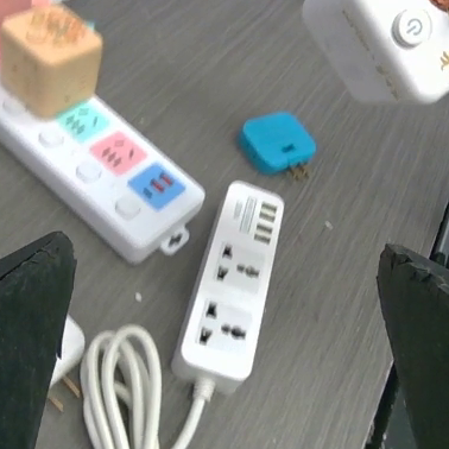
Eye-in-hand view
- A person stands opposite the camera, facing it. Is 'reach right from the short white power strip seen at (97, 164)' the right advice for getting the white adapter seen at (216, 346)?
- No
- To stop the short white power strip from being pushed sideways into the white adapter, which side of the short white power strip should a stopper go on, left or right, as the camera sees it?
- Right
